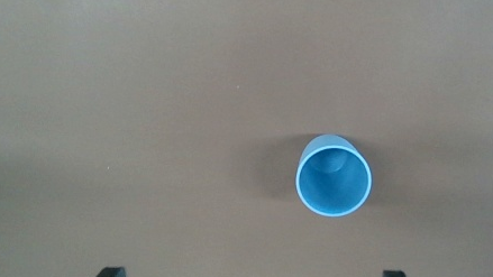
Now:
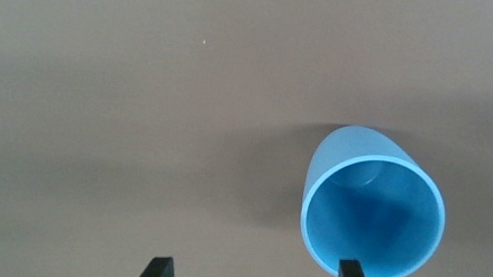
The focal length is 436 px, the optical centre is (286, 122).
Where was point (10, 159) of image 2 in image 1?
[117, 159]
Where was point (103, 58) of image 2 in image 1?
[178, 97]
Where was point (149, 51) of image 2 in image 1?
[205, 92]
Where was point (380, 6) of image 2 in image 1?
[339, 64]
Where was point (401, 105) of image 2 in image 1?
[355, 122]
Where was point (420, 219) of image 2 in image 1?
[360, 182]
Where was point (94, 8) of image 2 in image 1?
[174, 68]
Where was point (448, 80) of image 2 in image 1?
[381, 106]
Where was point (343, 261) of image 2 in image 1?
on the gripper
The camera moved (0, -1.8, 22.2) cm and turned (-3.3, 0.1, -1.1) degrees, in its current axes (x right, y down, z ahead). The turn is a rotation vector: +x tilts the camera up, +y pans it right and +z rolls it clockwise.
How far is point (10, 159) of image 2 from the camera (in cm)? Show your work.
In image 1: (117, 159)
Lens distortion: small
Without the rotation = (117, 159) rotated by (3.3, -0.1, 1.1) degrees = (116, 131)
Disparity in x = 116 - 10 = 106 px
Pixels from centre = 116 - 286 = -170 px
Depth = (focal length * move right - pixels from centre * move ahead) / disparity = (436 * 0 - (-170) * 22.2) / 106 = (0 - (-3774)) / 106 = 3774 / 106 = 35.6 cm
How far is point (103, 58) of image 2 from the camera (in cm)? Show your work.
In image 1: (178, 97)
Lens distortion: small
Without the rotation = (178, 97) rotated by (3.3, -0.1, 1.1) degrees = (177, 70)
Disparity in x = 177 - 103 = 74 px
Pixels from centre = 177 - 286 = -109 px
Depth = (focal length * move right - pixels from centre * move ahead) / disparity = (436 * 0 - (-109) * 22.2) / 74 = (0 - (-2419.8)) / 74 = 2419.8 / 74 = 32.7 cm
